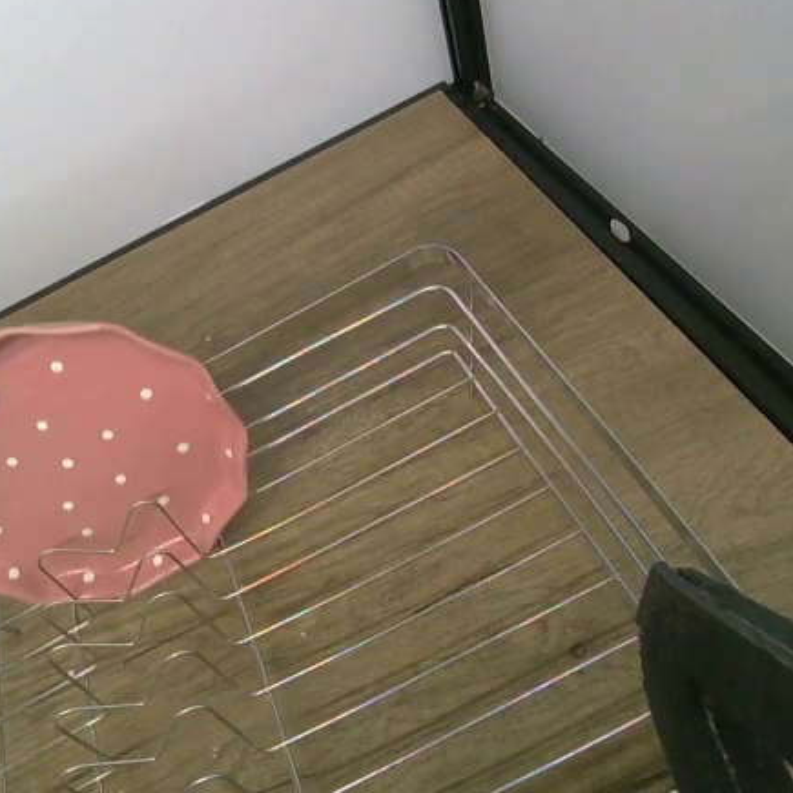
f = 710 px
tool tip to the red plate at pixel (104, 423)	0.33 m
